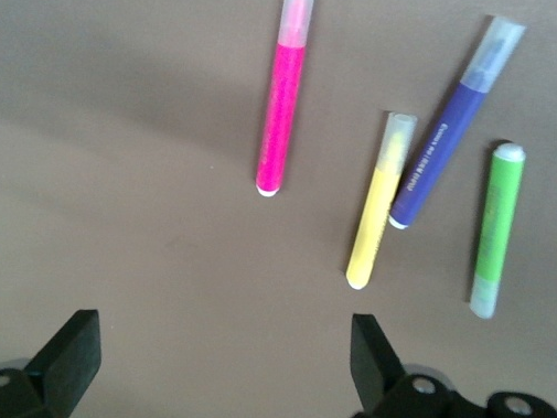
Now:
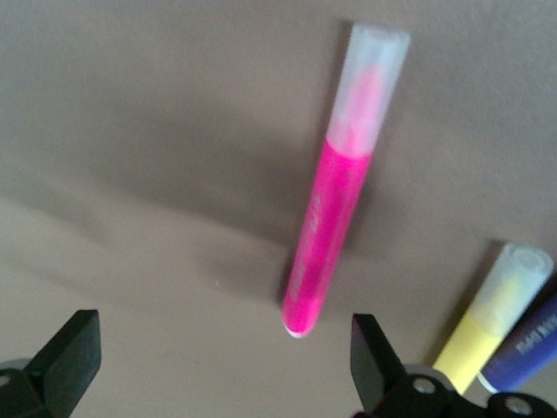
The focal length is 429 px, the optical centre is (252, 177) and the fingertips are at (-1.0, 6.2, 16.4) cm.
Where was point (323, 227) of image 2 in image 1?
[280, 101]
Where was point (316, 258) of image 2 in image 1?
[277, 126]
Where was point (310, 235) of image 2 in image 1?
[272, 108]
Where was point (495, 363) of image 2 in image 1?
[398, 203]
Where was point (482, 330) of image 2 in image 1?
[385, 175]
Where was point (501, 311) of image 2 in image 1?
[395, 159]
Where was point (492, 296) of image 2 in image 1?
[388, 150]
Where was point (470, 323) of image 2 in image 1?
[379, 174]
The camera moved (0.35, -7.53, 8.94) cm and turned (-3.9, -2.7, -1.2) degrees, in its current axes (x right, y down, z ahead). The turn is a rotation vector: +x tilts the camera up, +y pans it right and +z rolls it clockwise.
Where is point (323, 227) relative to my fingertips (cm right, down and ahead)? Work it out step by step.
In image 1: (280, 101)
Lens distortion: small
Corrected for the turn = (280, 101) rotated by (3.9, 2.7, 1.2) degrees = (303, 71)
Shift in y = 71 - 227 = -156 px
Pixels from centre = 71 - 177 = -106 px
Depth = (focal length * move down - pixels from centre * move ahead) / shift = (429 * (-7.53) - (-106) * 8.94) / (-156) = (-3230.37 - (-947.64)) / (-156) = -2282.73 / (-156) = 14.6 cm
Right of the camera = (x - centre x) * depth / focal length = (323 - 252) * 14.6 / 429 = 2.4 cm
Down from the camera = (y - centre y) * depth / focal length = (227 - 177) * 14.6 / 429 = 1.7 cm
From the fingertips = (right, down, depth) - fingertips = (2.4, 1.7, 14.6) - (-1.0, 6.2, 16.4) = (3.4, -4.5, -1.8) cm
Between the fingers? no
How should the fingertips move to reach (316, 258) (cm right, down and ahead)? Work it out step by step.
In image 1: (277, 126)
Lens distortion: small
Corrected for the turn = (277, 126) rotated by (3.9, 2.7, 1.2) degrees = (299, 97)
Shift in y = 97 - 258 = -161 px
Pixels from centre = 97 - 177 = -80 px
Depth = (focal length * move down - pixels from centre * move ahead) / shift = (429 * (-7.53) - (-80) * 8.94) / (-161) = (-3230.37 - (-715.2)) / (-161) = -2515.17 / (-161) = 15.6 cm
Right of the camera = (x - centre x) * depth / focal length = (316 - 252) * 15.6 / 429 = 2.3 cm
Down from the camera = (y - centre y) * depth / focal length = (258 - 177) * 15.6 / 429 = 2.9 cm
From the fingertips = (right, down, depth) - fingertips = (2.3, 2.9, 15.6) - (-1.0, 6.2, 16.4) = (3.3, -3.3, -0.8) cm
Between the fingers? no
